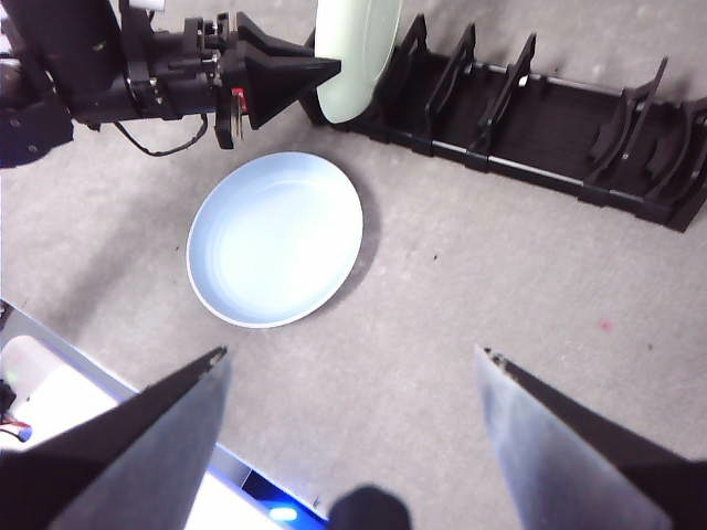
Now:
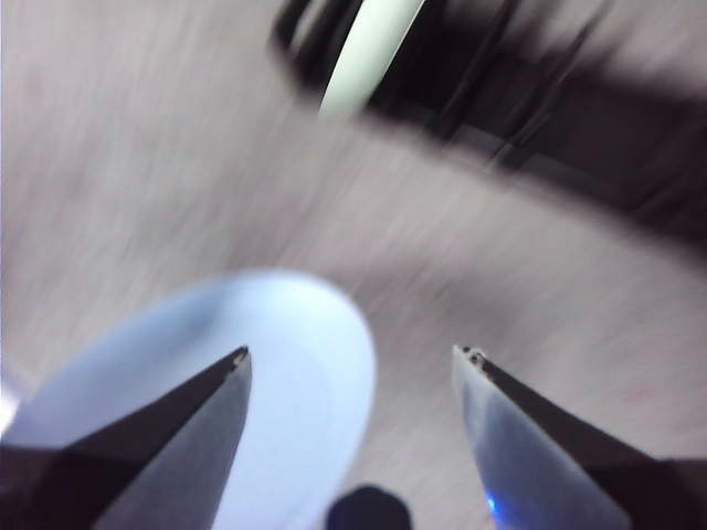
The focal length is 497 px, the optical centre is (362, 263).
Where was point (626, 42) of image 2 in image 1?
[573, 53]
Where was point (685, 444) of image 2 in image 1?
[647, 364]
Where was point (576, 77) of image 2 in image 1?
[533, 83]
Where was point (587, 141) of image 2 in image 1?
[545, 130]
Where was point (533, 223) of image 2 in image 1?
[506, 199]
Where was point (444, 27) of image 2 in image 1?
[424, 54]
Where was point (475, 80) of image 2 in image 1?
[451, 91]
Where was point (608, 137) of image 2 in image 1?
[562, 125]
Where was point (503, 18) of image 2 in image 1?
[465, 39]
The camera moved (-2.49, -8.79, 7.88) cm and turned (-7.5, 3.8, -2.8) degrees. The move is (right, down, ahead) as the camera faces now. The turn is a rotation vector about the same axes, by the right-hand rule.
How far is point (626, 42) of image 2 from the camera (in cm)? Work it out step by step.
Same point in image 1: (573, 53)
Lens distortion: small
Without the rotation = (573, 53) rotated by (7.5, -3.8, 2.8) degrees = (559, -11)
Parallax in x = 559 - 626 = -67 px
Pixels from centre = 559 - 362 = 197 px
Depth = (focal length · move right - pixels from centre · move ahead) / parallax = (497 · (-2.49) - 197 · 7.88) / (-67) = (-1237.53 - 1552.36) / (-67) = -2789.89 / (-67) = 41.6 cm
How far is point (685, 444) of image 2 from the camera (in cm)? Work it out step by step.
Same point in image 1: (647, 364)
Lens distortion: small
Without the rotation = (647, 364) rotated by (7.5, -3.8, 2.8) degrees = (597, 308)
Parallax in y = 308 - 444 = -136 px
Pixels from centre = 308 - 263 = 45 px
Depth = (focal length · move down - pixels from centre · move ahead) / parallax = (497 · (-8.79) - 45 · 7.88) / (-136) = (-4368.63 - 354.6) / (-136) = -4723.23 / (-136) = 34.7 cm
